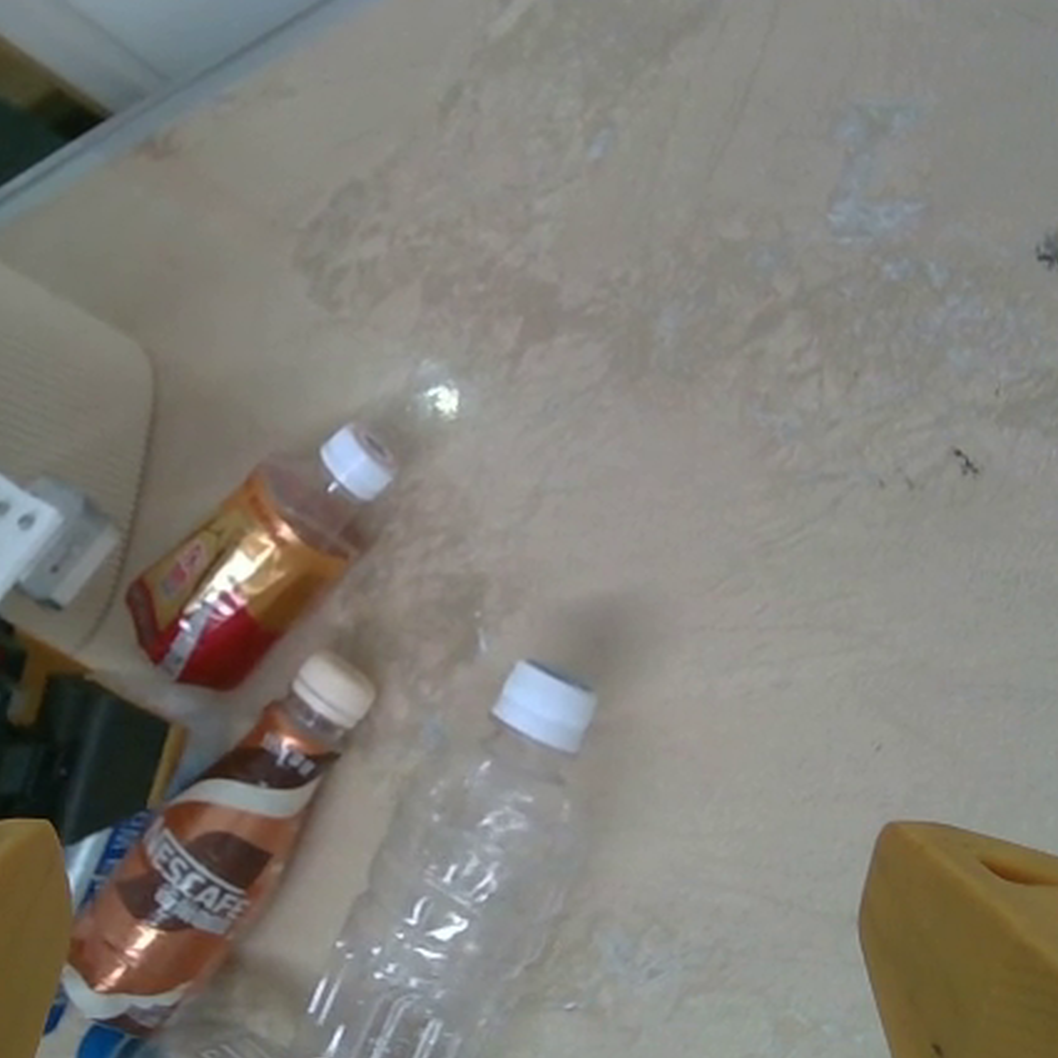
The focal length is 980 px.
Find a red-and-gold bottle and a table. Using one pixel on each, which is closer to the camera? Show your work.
Red-and-gold bottle: at (252, 568), depth ≈ 39.7 cm
Table: at (787, 299), depth ≈ 35.1 cm
Comparison: 35.1 < 39.7
Closer: table
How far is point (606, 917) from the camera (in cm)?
33.1
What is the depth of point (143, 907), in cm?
37.7
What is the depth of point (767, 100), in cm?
37.7
